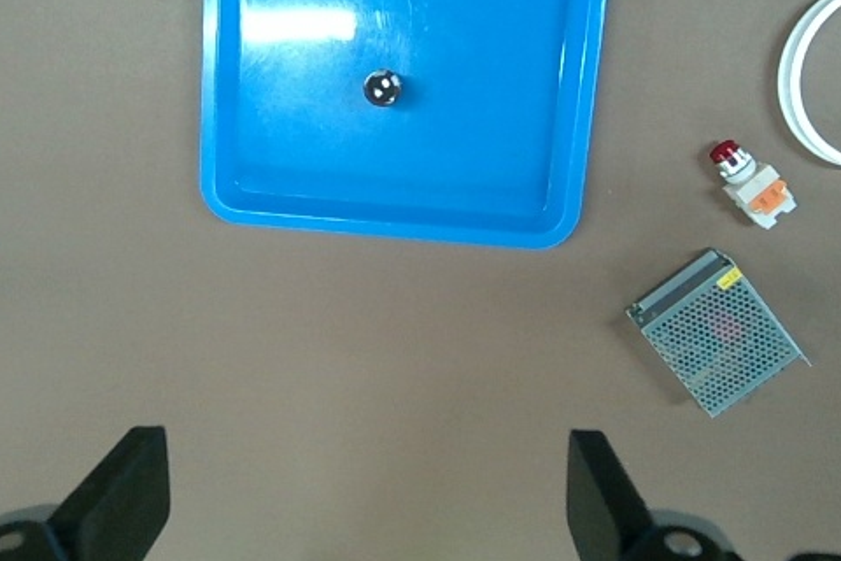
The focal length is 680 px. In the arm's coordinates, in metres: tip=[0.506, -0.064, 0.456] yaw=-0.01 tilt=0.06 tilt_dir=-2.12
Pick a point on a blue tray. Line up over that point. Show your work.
Blue tray: pixel (405, 221)
Spot straight below the gripper: (416, 207)
Error right in the image ~ -0.009 m
Error up in the image ~ -0.010 m
Image right, in the arm's axes = (cos(yaw), sin(yaw)) = (cos(-0.01), sin(-0.01)) = (1.000, -0.010)
Image up, in the arm's axes = (-sin(yaw), cos(yaw)) = (0.010, 1.000)
Move = error right * image right + error up * image up = -0.009 * (1.000, -0.010) + (-0.010) * (0.010, 1.000) = (-0.009, -0.010) m
Goal = tip + move = (0.506, -0.064) + (-0.009, -0.010) = (0.497, -0.074) m
Length of the move = sqrt((-0.009)**2 + (-0.010)**2) = 0.013 m
Lined up before the move (within 0.02 m)? 0.013 < 0.02, so yes
